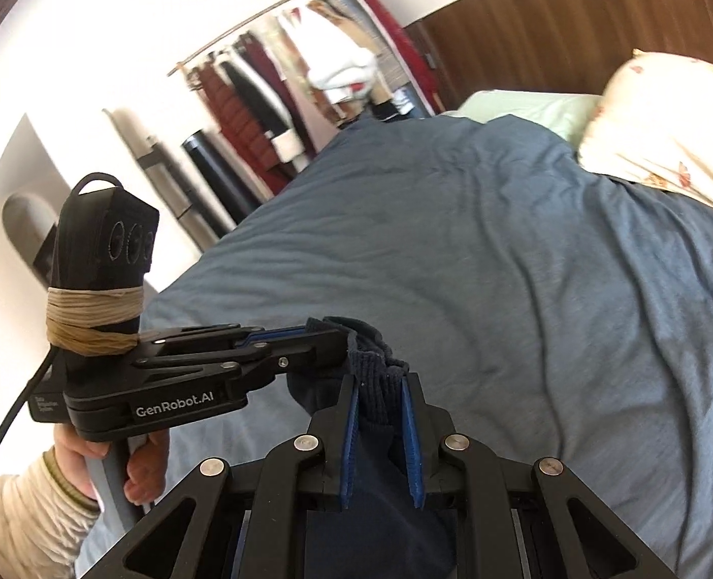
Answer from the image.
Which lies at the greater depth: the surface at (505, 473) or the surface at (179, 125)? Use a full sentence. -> Between the surface at (505, 473) and the surface at (179, 125), the one lying at greater depth is the surface at (179, 125).
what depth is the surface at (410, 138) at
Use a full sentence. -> The surface at (410, 138) has a depth from the camera of 32.3 inches.
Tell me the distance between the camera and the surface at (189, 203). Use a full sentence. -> The estimated depth of the surface at (189, 203) from the camera is 62.2 inches.
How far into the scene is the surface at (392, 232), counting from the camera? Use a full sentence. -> The surface at (392, 232) has a depth from the camera of 22.9 inches.
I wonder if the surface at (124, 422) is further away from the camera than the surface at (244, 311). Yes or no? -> No
